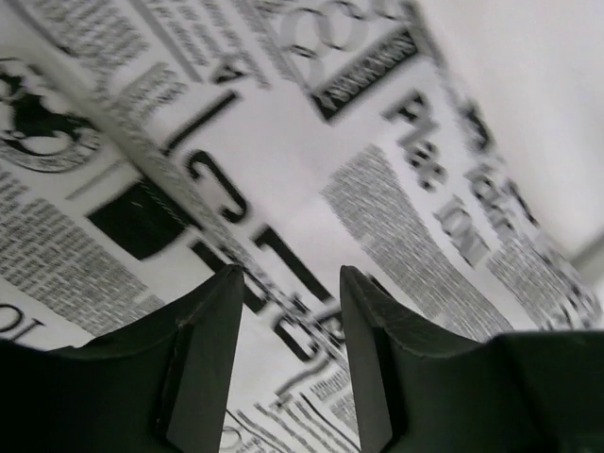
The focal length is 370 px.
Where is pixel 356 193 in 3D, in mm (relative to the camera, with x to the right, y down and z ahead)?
(27, -20, 196)

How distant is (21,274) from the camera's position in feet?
0.53

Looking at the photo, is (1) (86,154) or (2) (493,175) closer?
(1) (86,154)

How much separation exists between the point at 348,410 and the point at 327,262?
112mm

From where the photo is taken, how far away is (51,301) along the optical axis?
17.1 centimetres

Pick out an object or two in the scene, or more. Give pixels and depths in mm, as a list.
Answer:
- printed fabric [283, 142]: 176 mm

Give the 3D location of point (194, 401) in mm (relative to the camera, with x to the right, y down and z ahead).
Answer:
(-26, 40, 86)

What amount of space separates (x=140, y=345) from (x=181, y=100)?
0.12 m

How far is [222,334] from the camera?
11.3 centimetres

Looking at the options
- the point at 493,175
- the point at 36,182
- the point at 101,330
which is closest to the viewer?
the point at 36,182

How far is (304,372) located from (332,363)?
19 millimetres

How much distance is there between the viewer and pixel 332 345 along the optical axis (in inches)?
8.90

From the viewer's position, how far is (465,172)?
21.1 centimetres

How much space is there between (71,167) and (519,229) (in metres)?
0.25

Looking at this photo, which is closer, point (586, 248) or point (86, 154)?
point (86, 154)

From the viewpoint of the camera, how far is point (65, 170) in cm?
15.4

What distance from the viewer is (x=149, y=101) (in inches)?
6.10

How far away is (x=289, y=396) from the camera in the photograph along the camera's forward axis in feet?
0.76
